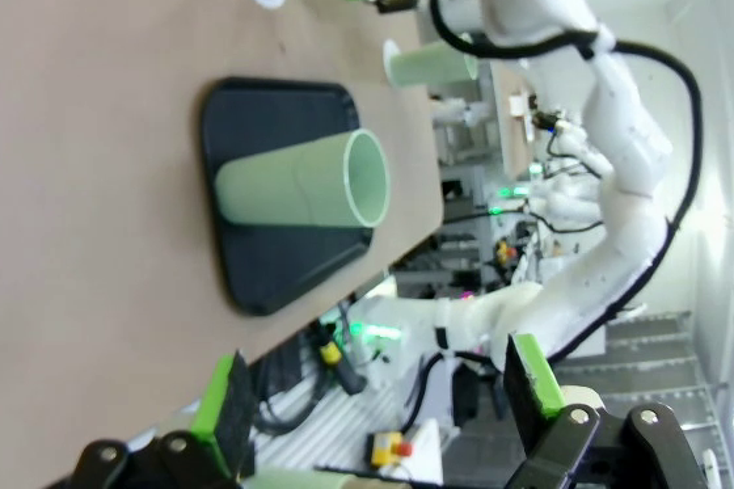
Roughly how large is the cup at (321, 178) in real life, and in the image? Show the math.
True size ≈ 17.2 cm
Endpoints: (215, 178), (388, 178)
Apparent size = 388 - 215 = 173 px
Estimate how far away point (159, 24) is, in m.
0.42
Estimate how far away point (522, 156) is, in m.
2.41
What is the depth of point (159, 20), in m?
0.42
